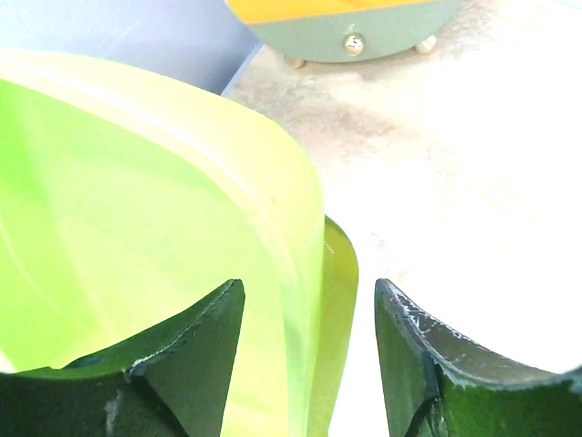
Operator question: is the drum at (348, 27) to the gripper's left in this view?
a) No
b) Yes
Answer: a) No
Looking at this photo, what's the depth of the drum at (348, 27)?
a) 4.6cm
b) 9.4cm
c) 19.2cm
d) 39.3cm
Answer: d) 39.3cm
